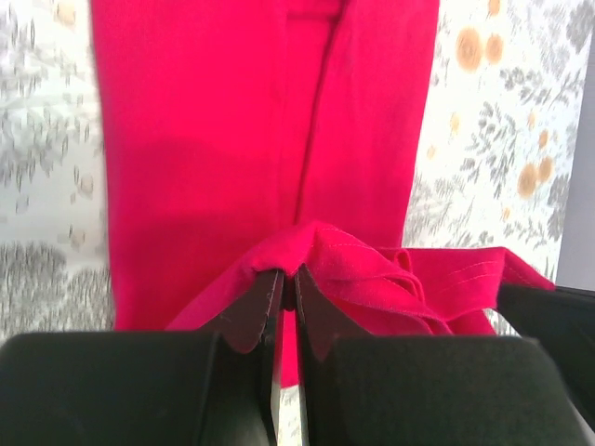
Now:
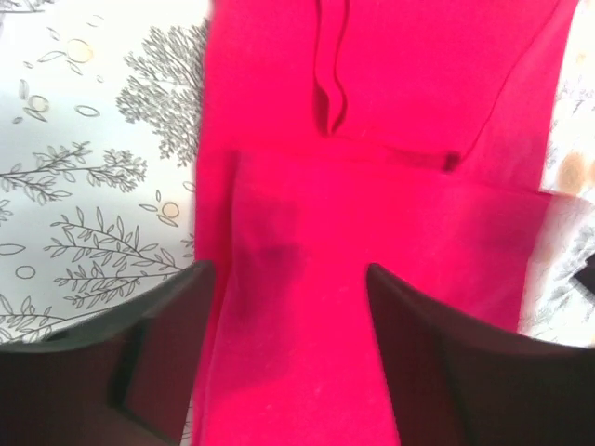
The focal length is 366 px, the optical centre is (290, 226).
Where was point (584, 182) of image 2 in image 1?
[482, 58]
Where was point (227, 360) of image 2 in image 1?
[139, 170]
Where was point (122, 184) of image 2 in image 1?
out of view
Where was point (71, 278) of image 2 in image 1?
out of view
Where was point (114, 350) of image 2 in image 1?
on the gripper
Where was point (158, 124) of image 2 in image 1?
out of view
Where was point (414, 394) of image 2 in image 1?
on the gripper
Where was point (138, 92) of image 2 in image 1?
out of view
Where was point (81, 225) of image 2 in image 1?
out of view
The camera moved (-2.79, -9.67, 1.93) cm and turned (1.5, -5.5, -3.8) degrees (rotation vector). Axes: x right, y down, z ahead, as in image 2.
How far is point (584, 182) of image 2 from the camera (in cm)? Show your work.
Match in image 1: (482, 58)
Lens distortion: small
Without the rotation = (482, 58) rotated by (-1.5, 5.5, 3.8) degrees = (538, 75)
Parallax in y = 75 - 182 = -107 px
Pixels from centre = 75 - 226 = -151 px
Depth = (focal length * move down - pixels from centre * move ahead) / parallax = (366 * (-9.67) - (-151) * 1.93) / (-107) = (-3539.22 - (-291.43)) / (-107) = -3247.79 / (-107) = 30.4 cm
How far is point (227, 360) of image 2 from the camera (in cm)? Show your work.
Match in image 1: (139, 170)
Lens distortion: small
Without the rotation = (139, 170) rotated by (-1.5, 5.5, 3.8) degrees = (183, 173)
Parallax in y = 173 - 360 = -187 px
Pixels from centre = 173 - 226 = -53 px
Depth = (focal length * move down - pixels from centre * move ahead) / parallax = (366 * (-9.67) - (-53) * 1.93) / (-187) = (-3539.22 - (-102.29)) / (-187) = -3436.93 / (-187) = 18.4 cm
